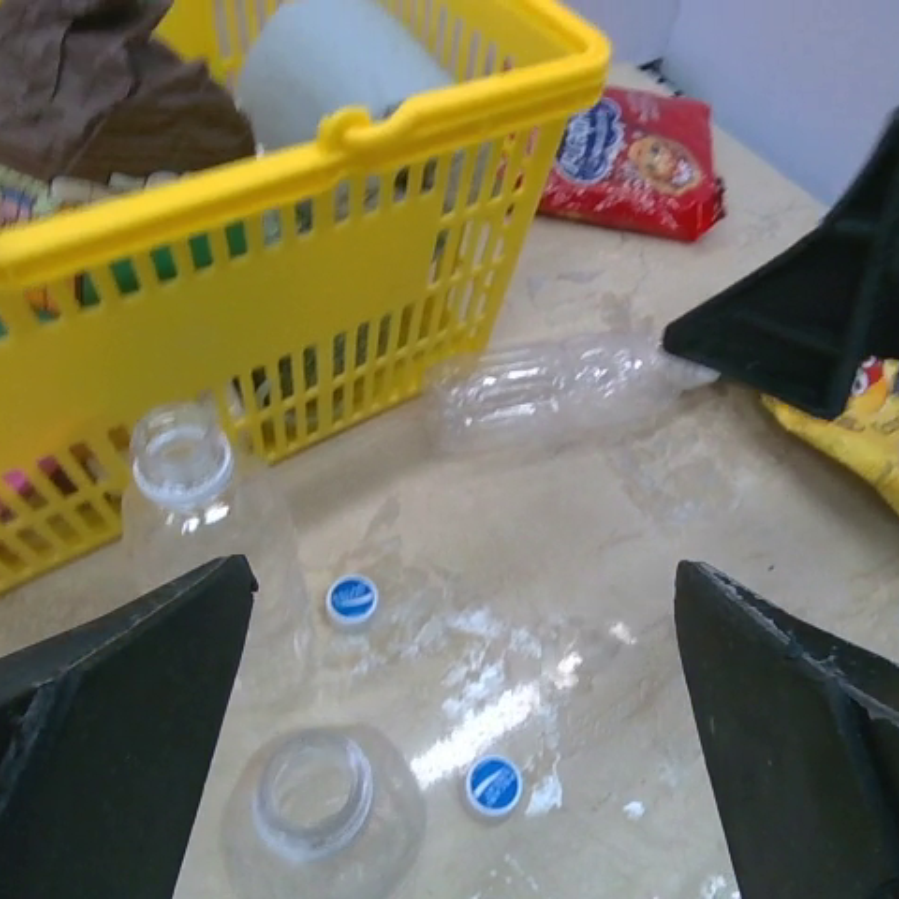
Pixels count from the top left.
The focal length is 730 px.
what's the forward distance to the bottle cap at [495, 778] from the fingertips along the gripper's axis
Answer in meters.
It's 0.043 m.
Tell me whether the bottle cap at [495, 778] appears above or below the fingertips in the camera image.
The bottle cap at [495, 778] appears below the fingertips in the camera image.
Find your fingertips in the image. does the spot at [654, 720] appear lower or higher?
In the image, the spot at [654, 720] appears lower than the fingertips.
